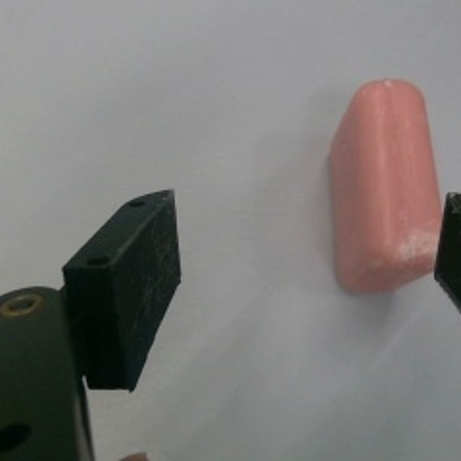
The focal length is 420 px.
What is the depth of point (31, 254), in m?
0.18
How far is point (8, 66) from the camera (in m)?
0.20
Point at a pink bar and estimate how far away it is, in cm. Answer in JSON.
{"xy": [383, 193], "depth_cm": 14.6}
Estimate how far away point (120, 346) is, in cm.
7.7
